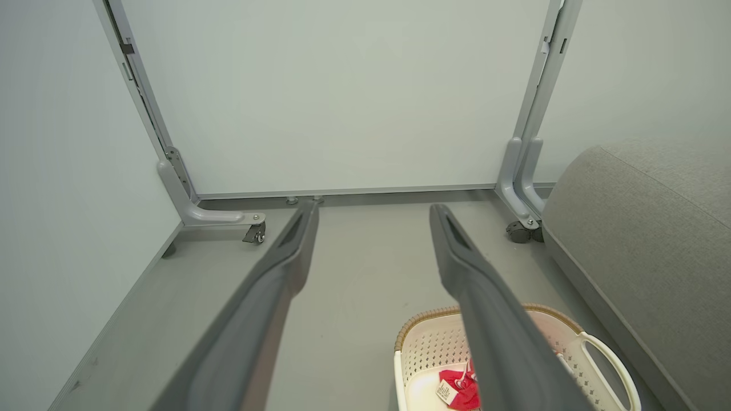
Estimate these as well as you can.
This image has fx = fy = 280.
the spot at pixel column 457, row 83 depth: 719 millimetres.
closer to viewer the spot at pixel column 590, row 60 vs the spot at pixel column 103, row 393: The spot at pixel column 103, row 393.
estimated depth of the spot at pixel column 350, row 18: 619 millimetres.
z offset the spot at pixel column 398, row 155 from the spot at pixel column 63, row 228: 406 millimetres.
